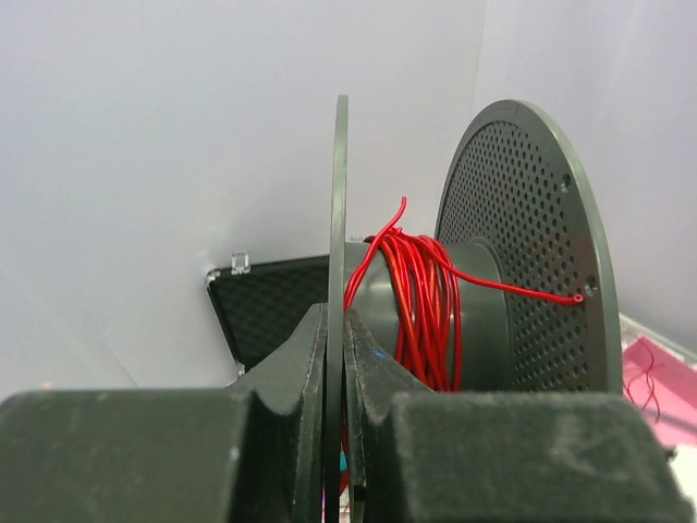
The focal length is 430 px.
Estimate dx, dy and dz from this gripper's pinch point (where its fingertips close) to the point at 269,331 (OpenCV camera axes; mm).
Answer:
(-120, 97, 591)

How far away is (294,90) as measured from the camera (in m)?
0.60

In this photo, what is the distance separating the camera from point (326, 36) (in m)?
0.59

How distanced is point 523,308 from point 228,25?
1.658ft

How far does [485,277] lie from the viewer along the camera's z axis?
164 mm

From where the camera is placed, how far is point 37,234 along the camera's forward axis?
0.49 m

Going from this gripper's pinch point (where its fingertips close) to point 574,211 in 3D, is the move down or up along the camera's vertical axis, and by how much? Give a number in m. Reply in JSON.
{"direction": "up", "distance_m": 0.033}

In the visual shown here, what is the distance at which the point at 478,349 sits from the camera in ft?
0.52

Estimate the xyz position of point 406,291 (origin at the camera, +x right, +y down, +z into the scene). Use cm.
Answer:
(2.4, 0.9, 15.2)

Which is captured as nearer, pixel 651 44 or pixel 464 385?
pixel 464 385

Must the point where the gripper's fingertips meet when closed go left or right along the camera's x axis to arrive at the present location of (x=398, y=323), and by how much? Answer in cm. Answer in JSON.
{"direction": "right", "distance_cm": 2.2}

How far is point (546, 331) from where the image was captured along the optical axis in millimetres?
133

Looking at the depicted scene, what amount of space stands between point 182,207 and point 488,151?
19.43 inches

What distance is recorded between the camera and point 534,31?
703 mm

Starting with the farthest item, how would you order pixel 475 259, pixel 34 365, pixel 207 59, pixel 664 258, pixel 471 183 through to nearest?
pixel 664 258
pixel 34 365
pixel 207 59
pixel 471 183
pixel 475 259

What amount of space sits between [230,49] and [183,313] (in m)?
0.39

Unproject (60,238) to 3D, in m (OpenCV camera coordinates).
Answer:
(-0.333, -0.033, 0.503)

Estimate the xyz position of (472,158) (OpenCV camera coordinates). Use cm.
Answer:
(6.0, -4.9, 19.5)

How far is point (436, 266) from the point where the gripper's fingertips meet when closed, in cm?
4.3

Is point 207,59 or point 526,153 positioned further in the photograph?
point 207,59

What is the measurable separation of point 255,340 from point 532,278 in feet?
2.16

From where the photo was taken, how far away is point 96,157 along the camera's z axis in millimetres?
487

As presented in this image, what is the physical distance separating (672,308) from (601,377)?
84.4 cm

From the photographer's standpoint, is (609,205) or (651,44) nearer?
(651,44)

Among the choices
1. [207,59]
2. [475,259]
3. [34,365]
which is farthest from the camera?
[34,365]

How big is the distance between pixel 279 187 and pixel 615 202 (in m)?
0.58

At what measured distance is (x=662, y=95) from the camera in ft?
2.01
